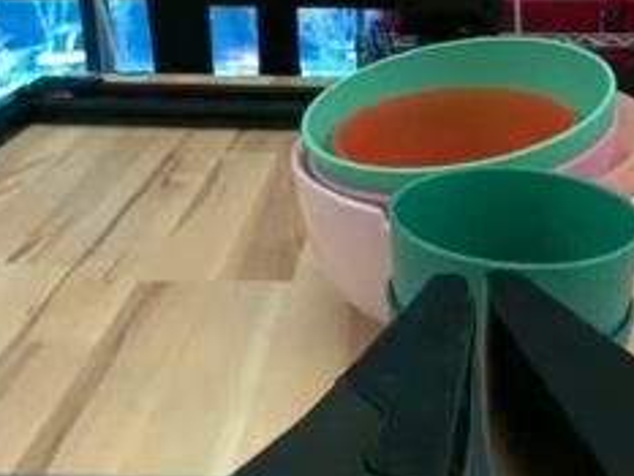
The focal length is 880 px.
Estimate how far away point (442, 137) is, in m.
0.49
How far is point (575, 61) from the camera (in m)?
0.45
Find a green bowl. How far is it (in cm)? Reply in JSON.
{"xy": [545, 66], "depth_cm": 46.3}
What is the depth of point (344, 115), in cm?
46.5
